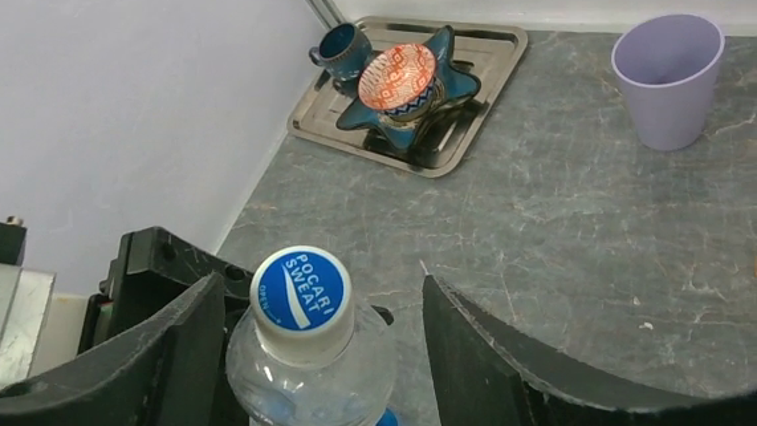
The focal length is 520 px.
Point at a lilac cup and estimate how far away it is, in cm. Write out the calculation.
Position in the image: (667, 60)
Edges: (657, 17), (697, 137)
Span in the image = √((697 − 657)² + (137 − 17)²) = 126 px
Actual span ≈ 13.1 cm
Distance = focal length × actual span / span in the image = 520 × 13.1 / 126 = 54.1 cm
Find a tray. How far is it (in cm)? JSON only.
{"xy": [489, 51], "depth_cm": 74.7}
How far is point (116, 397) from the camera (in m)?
0.072
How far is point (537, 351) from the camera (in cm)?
9.1
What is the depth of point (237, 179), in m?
0.924
